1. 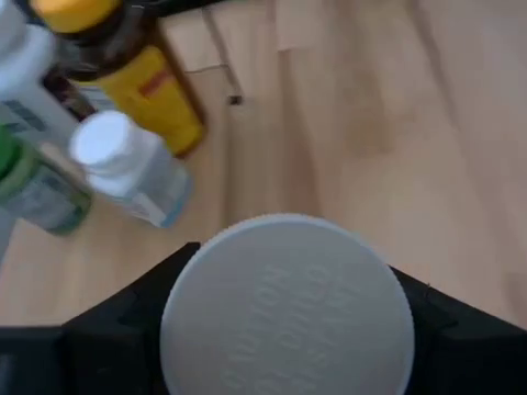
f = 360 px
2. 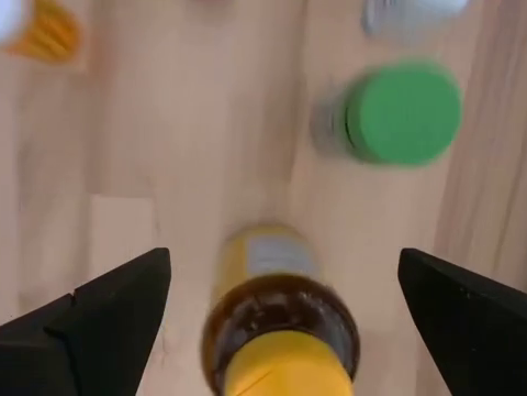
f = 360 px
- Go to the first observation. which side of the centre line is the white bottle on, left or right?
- left
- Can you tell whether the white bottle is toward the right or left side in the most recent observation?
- right
